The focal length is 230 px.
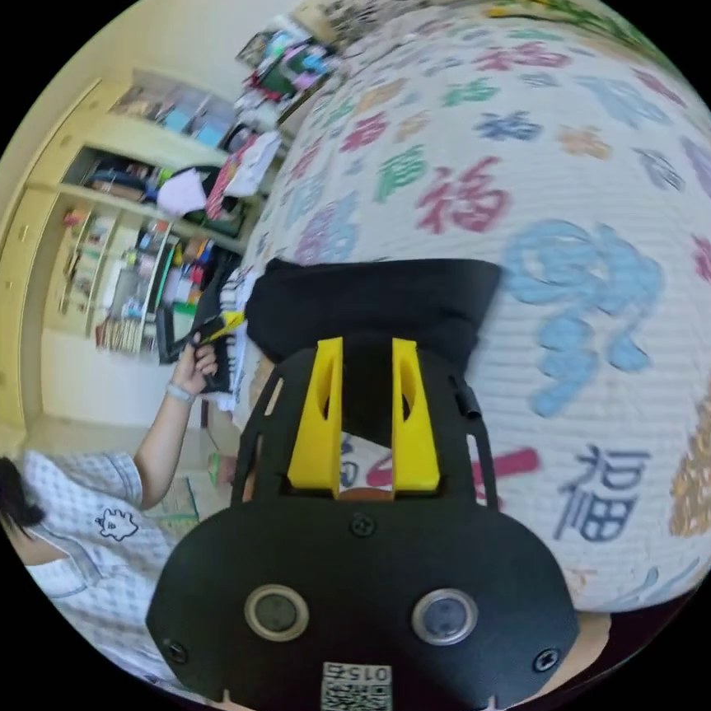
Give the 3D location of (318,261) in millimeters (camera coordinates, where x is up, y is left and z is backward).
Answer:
(168, 68, -397)

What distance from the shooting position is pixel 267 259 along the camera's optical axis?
22.77 inches

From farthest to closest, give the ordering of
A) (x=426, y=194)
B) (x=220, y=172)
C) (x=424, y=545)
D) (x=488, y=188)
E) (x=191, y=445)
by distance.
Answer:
(x=191, y=445)
(x=220, y=172)
(x=426, y=194)
(x=488, y=188)
(x=424, y=545)

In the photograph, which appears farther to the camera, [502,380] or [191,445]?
[191,445]

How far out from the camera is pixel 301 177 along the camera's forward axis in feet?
1.803

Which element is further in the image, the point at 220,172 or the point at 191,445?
the point at 191,445

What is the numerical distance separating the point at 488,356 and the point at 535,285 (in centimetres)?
7.7

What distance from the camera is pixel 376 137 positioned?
0.346m

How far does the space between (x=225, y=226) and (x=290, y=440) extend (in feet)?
8.513

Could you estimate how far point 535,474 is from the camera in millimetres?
144

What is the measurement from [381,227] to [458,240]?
127mm

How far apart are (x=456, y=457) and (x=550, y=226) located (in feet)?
0.750

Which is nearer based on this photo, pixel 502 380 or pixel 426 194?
pixel 502 380

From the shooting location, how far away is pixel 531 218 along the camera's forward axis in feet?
0.527

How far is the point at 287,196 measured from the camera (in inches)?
23.30

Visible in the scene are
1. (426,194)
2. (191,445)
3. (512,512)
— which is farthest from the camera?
(191,445)

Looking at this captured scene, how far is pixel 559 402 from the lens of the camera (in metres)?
0.140

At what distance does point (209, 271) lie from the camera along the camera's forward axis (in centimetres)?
202.1

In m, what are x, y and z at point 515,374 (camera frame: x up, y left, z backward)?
(-0.017, -0.136, -0.169)

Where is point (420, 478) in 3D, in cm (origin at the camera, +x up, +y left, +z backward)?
(-3.6, -1.8, -6.0)

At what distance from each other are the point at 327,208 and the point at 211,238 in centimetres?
206.4

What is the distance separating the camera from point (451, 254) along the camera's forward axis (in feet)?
0.727

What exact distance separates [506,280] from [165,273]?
2.521 meters
